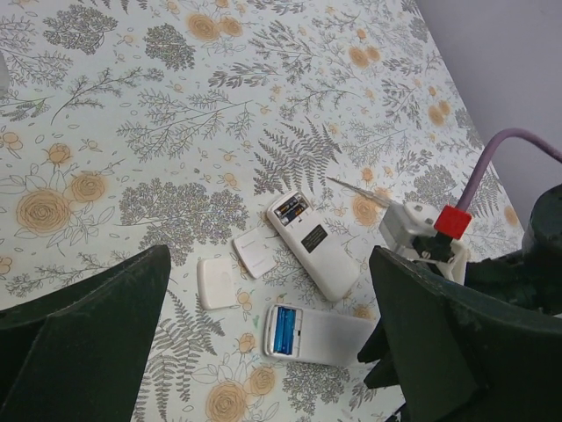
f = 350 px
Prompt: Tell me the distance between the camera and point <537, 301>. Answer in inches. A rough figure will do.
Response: 10

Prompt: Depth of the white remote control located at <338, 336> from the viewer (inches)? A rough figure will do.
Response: 15

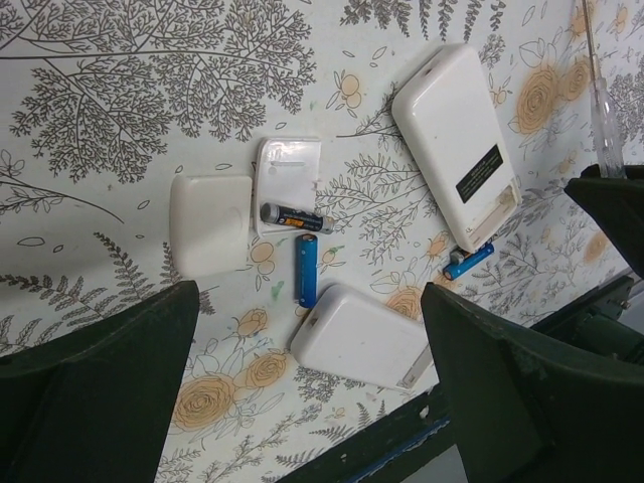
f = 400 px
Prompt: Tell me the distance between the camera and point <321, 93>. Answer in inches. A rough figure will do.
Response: 7

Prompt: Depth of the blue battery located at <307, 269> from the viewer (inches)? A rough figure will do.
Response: 9

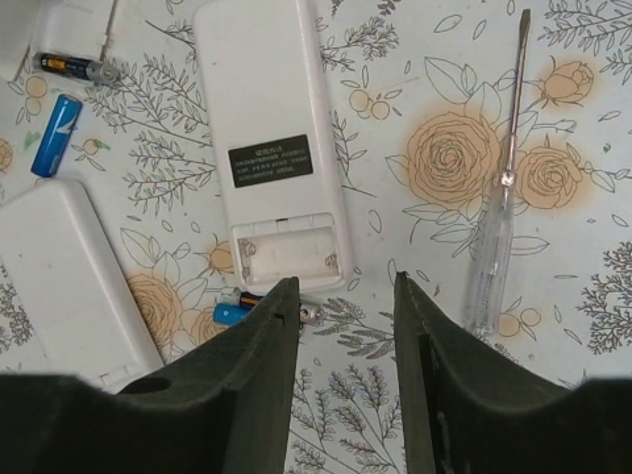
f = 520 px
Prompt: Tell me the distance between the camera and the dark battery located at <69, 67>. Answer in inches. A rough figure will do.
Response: 10

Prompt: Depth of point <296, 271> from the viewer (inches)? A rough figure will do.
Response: 10

